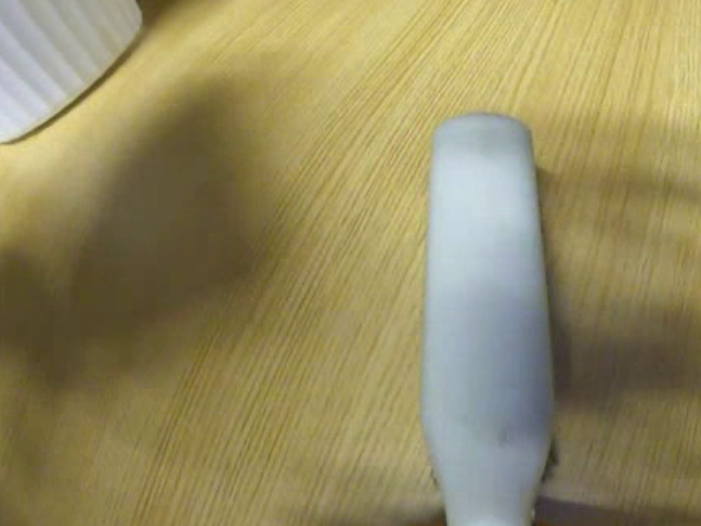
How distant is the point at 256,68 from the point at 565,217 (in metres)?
0.185

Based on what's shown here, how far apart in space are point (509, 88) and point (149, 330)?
18.3 cm

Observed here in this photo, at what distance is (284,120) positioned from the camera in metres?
0.228

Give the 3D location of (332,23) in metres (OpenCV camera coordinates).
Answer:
(-0.017, -0.151, 0.262)

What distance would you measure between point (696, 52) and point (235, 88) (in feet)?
0.748

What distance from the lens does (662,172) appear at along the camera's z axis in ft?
0.527

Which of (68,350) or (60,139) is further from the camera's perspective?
(60,139)

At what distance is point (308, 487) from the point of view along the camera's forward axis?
14.6cm

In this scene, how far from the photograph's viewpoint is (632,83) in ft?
0.610

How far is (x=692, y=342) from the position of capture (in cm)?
13.0

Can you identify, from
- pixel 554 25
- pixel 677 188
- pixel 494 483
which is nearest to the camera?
pixel 494 483

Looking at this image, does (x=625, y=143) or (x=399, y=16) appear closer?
(x=625, y=143)

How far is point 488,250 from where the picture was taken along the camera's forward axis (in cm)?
13.5

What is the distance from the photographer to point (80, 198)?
0.827 ft

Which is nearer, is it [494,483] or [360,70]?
[494,483]

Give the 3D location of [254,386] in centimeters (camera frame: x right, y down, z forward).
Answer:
(-3.3, 4.6, 16.9)

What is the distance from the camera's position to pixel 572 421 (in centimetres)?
13.2

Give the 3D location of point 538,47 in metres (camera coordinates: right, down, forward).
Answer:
(0.080, -0.116, 0.210)

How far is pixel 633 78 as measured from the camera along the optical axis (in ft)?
0.613

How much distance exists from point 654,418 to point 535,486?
0.047 meters

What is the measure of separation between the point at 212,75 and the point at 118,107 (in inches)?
2.69

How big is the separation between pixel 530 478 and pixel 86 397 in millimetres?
175

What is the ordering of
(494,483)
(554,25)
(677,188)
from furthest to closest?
1. (554,25)
2. (677,188)
3. (494,483)
